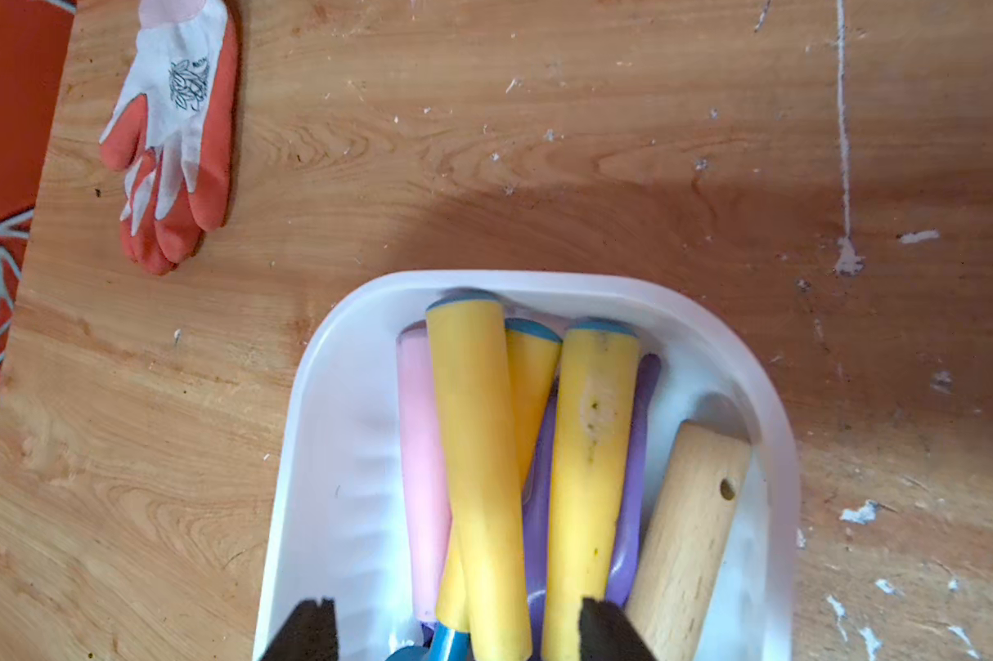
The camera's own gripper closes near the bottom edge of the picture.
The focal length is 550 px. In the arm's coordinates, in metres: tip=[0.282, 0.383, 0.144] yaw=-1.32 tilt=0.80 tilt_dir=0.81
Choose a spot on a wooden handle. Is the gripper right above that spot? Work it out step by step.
Wooden handle: at (687, 542)
Going straight down, the gripper lands at: (609, 546)
Error right in the picture: about 0.021 m
Error up in the picture: about 0.002 m
Picture right, in the arm's axes = (cos(yaw), sin(yaw)) = (cos(-1.32), sin(-1.32)) = (0.248, -0.969)
Picture up, in the arm's axes = (-sin(yaw), cos(yaw)) = (0.969, 0.248)
Move = error right * picture right + error up * picture up = 0.021 * (0.248, -0.969) + 0.002 * (0.969, 0.248) = (0.007, -0.020) m
New position = tip + move = (0.282, 0.383) + (0.007, -0.020) = (0.289, 0.363) m
Length of the move = sqrt(0.007^2 + (-0.020)^2) = 0.021 m
Lined up (within 0.02 m)? 0.021 >= 0.02, so no
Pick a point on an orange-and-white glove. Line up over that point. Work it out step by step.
Orange-and-white glove: at (181, 100)
Going straight down, the gripper lands at: (609, 546)
Error right in the picture: about -0.267 m
Error up in the picture: about 0.226 m
Picture right, in the arm's axes = (cos(yaw), sin(yaw)) = (cos(-1.32), sin(-1.32)) = (0.248, -0.969)
Picture up, in the arm's axes = (-sin(yaw), cos(yaw)) = (0.969, 0.248)
Move = error right * picture right + error up * picture up = -0.267 * (0.248, -0.969) + 0.226 * (0.969, 0.248) = (0.153, 0.315) m
New position = tip + move = (0.282, 0.383) + (0.153, 0.315) = (0.435, 0.698) m
Length of the move = sqrt(0.153^2 + 0.315^2) = 0.350 m
Lined up already (within 0.02 m)? 0.350 >= 0.02, so no
